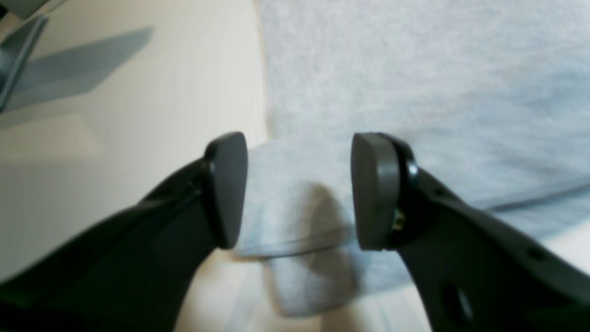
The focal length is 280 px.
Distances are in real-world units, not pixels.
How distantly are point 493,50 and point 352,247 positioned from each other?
14.0 cm

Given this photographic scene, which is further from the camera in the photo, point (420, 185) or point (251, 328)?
point (251, 328)

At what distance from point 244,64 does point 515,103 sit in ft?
0.686

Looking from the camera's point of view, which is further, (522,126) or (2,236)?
(2,236)

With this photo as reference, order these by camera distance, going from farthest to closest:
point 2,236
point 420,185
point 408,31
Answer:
1. point 2,236
2. point 408,31
3. point 420,185

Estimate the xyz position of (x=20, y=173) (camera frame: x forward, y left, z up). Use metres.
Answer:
(0.359, 0.347, -0.009)

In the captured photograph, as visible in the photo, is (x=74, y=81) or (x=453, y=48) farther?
(x=74, y=81)

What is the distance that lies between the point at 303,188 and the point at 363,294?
70 millimetres

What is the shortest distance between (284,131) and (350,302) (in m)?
0.120

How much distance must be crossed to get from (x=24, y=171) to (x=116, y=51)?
19.1 centimetres

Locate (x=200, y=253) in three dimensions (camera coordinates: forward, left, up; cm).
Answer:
(8.7, 2.9, -2.7)

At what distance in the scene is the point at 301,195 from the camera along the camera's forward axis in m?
0.177

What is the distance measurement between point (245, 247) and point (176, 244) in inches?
4.44

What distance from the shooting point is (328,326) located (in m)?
0.141

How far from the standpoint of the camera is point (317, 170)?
0.584 ft

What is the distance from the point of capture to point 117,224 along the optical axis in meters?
0.064

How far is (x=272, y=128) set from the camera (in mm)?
211

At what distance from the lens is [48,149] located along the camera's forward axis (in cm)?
35.4

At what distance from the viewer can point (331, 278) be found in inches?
5.86

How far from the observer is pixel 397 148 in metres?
0.086

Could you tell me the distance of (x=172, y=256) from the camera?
0.074m

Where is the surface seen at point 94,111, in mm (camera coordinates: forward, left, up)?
(347, 246, 67)

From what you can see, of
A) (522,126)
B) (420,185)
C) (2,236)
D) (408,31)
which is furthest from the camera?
(2,236)
